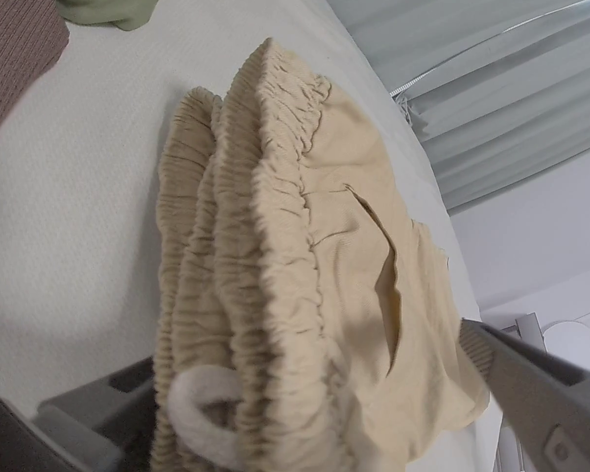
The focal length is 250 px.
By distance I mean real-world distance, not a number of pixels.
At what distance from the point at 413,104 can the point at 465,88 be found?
0.973ft

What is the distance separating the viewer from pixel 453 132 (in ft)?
4.161

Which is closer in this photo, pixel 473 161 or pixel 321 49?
pixel 321 49

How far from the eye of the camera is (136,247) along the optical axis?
0.083 meters

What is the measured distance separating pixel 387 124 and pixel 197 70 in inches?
22.38

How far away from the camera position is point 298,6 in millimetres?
324

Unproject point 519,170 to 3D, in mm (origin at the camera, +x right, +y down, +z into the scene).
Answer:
(1692, -455, 1419)

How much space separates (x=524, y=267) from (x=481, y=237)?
46.3 cm

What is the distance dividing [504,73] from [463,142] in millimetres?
532

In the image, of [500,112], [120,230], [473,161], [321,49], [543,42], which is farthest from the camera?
[473,161]

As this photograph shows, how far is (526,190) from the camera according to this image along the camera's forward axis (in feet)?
4.937

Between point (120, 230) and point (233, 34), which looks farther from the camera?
point (233, 34)

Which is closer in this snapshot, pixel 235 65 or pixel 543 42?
pixel 235 65

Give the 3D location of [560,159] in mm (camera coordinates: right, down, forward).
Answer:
(2063, -533, 1252)

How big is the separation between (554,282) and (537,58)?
5.852 ft

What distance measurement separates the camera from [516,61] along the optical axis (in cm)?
75.8

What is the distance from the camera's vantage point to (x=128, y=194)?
85mm

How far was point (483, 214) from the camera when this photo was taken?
5.711 feet

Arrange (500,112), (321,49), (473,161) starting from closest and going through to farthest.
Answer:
(321,49)
(500,112)
(473,161)

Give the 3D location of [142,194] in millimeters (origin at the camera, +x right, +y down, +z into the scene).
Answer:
(-58, -14, 90)

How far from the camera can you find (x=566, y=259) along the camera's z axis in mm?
1349

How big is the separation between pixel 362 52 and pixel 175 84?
1158 mm

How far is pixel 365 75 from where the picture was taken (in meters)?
0.628
